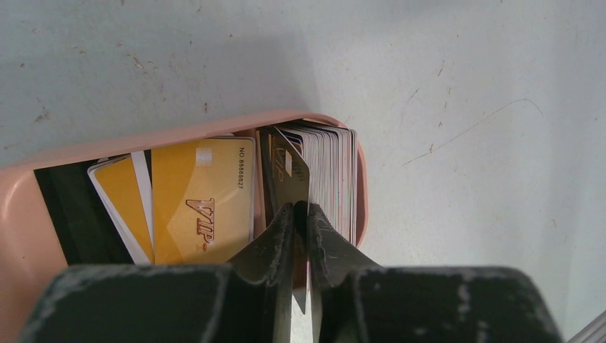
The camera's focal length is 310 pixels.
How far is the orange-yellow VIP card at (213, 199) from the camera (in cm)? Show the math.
Physical size ≈ 5.3 cm
Endpoints: (153, 202), (252, 198)
Apparent size = √((252 − 153)² + (202 − 198)²) = 99 px
Distance from the camera = focal length × physical size / apparent size = 310 × 5.3 / 99 = 16.6 cm
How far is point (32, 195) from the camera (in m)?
0.15
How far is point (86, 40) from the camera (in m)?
0.14
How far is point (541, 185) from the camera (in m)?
0.32
